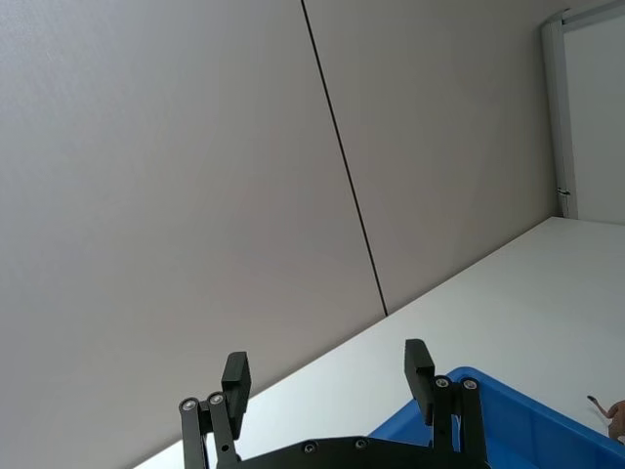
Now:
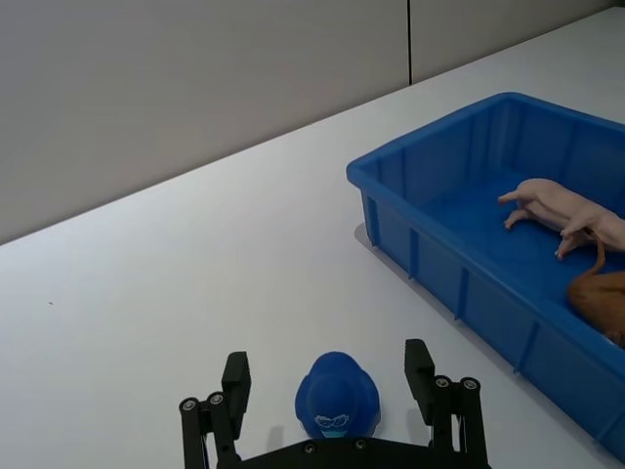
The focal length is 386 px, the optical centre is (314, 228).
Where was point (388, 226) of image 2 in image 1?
out of view
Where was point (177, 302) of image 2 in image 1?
out of view
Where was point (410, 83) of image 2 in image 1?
[386, 313]
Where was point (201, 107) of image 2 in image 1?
[188, 379]
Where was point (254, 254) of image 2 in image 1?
out of view
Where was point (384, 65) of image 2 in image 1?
[358, 305]
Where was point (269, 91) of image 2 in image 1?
[251, 350]
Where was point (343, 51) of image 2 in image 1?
[317, 302]
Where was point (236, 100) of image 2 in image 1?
[221, 365]
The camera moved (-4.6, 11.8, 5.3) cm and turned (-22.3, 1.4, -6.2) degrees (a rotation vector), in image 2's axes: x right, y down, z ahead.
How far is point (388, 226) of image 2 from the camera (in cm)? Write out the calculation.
Match in image 1: out of view, so can't triangulate
Depth ~ 28.3 cm
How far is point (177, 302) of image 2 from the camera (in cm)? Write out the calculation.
Match in image 1: out of view, so can't triangulate
Depth ~ 31.1 cm
